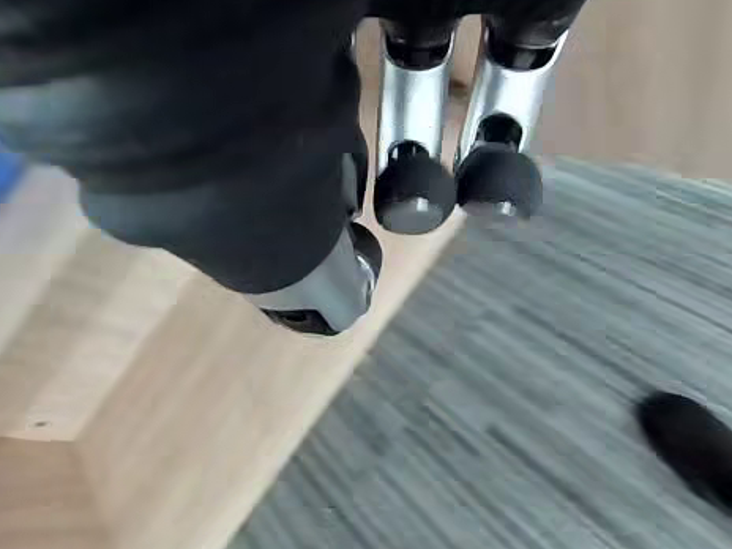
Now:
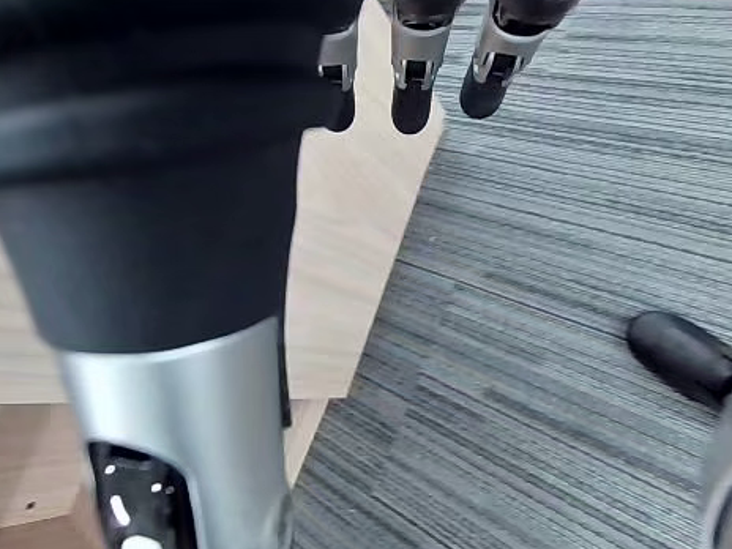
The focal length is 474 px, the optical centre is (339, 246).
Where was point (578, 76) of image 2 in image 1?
hidden
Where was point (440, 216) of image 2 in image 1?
[485, 240]
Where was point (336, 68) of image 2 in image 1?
moved
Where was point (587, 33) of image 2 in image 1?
hidden
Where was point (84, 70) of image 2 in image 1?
on the gripper
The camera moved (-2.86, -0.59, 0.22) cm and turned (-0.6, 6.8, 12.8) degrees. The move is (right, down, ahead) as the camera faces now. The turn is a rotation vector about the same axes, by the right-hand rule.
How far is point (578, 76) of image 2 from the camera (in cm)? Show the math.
Same point in image 1: hidden, so can't triangulate
Estimated depth ≈ 64.0 cm
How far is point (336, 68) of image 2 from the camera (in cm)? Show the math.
Same point in image 1: it moved, so can't triangulate
Estimated depth ≈ 14.1 cm
